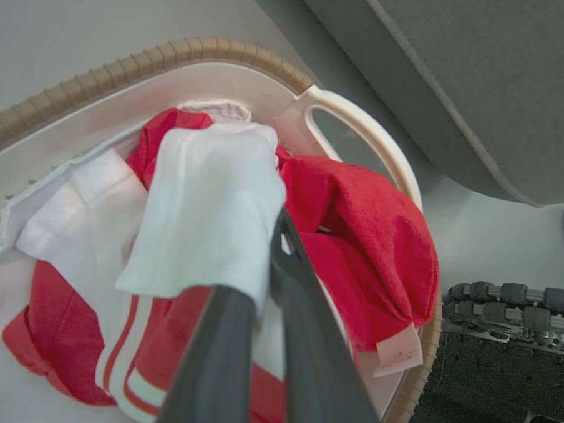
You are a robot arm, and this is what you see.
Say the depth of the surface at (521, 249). 22.3 inches
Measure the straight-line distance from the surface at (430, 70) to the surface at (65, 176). 12.2 inches
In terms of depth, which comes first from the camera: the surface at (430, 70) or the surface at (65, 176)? the surface at (65, 176)
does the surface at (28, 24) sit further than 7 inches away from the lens yes
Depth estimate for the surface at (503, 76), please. 10.0 inches
